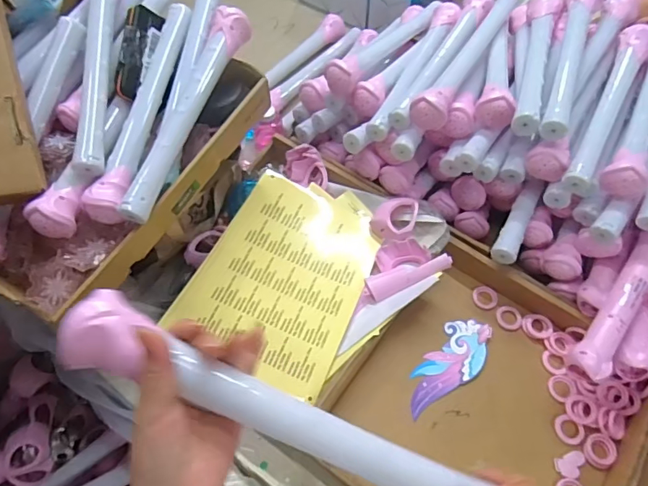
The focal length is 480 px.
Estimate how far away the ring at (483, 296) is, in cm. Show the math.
Edges: (472, 298), (498, 298)
Real size ≈ 4.0 cm
Size in pixels = 498 - 472 = 26 px
Distance from the camera = focal length · real size / size in pixels = 480 · 4.0 / 26 = 73.8 cm
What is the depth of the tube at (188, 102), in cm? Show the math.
Edges: (240, 10), (134, 221)
Real size ≈ 28.5 cm
Size in pixels = √((240 - 134)² + (221 - 10)²) = 236 px
Distance from the camera = focal length · real size / size in pixels = 480 · 28.5 / 236 = 58.0 cm
